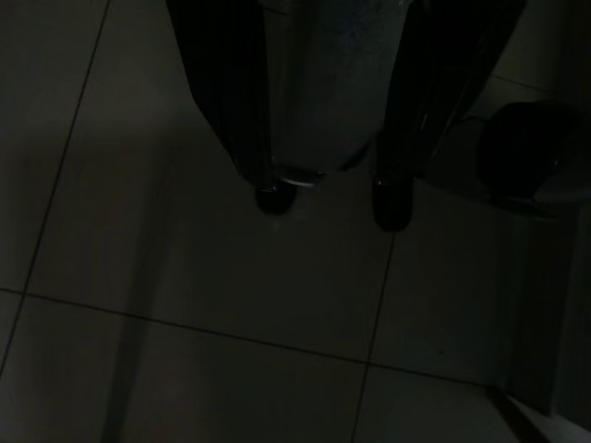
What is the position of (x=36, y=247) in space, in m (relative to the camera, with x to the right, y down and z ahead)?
(-0.426, 0.032, 0.600)

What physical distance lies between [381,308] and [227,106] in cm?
62.8

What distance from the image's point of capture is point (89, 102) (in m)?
0.63

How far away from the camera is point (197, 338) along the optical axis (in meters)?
0.62

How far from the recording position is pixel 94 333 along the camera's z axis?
60.1 centimetres

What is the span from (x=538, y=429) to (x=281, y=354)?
449 millimetres

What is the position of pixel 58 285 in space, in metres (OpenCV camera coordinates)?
(-0.390, 0.094, 0.600)

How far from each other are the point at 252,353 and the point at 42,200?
0.44 m

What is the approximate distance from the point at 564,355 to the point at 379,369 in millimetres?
300

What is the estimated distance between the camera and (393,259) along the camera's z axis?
66.1cm

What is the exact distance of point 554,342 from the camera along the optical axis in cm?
61.3

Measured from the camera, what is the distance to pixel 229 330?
62.7cm

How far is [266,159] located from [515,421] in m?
0.71

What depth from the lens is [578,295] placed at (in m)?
0.59

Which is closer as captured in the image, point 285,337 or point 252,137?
point 252,137

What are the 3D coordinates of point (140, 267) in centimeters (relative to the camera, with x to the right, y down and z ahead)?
(-26.0, 6.5, 61.7)

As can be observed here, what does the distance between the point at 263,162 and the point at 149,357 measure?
0.61 meters

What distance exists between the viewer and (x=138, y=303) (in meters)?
0.61

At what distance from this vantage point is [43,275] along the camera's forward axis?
1.964 feet

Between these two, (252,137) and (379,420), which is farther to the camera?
(379,420)
